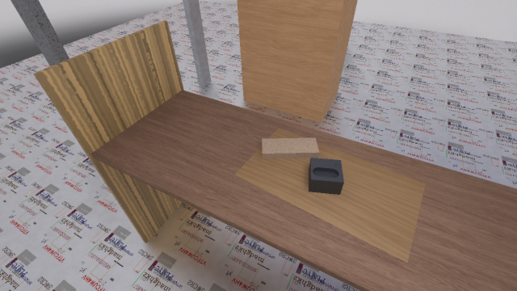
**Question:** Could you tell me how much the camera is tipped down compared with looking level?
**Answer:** 42°.

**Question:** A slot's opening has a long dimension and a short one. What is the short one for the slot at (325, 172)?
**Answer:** 43 mm.

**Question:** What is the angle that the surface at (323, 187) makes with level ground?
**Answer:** 90°.

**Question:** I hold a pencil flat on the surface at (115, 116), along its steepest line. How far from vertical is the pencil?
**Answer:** 0°.

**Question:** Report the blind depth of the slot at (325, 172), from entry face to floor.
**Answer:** 17 mm.

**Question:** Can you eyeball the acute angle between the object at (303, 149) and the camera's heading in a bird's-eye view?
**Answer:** 90°.

